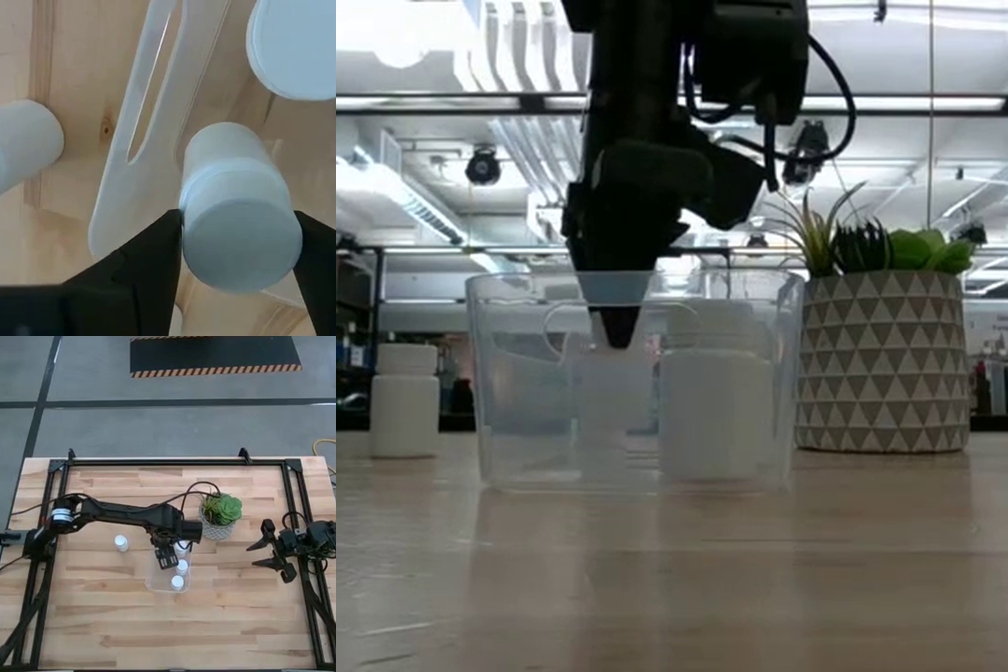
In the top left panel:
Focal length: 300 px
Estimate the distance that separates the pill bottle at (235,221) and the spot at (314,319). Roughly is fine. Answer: roughly 35 millimeters
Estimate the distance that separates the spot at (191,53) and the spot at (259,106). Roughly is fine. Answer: roughly 46 millimeters
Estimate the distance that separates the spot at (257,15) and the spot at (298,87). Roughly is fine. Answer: roughly 22 millimeters
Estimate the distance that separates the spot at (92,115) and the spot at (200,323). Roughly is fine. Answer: roughly 167 millimeters
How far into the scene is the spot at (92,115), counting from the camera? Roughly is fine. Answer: roughly 182 millimeters
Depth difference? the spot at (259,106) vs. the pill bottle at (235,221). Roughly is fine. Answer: roughly 71 millimeters
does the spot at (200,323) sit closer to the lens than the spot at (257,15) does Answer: no
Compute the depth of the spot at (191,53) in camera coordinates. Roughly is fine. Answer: roughly 157 millimeters
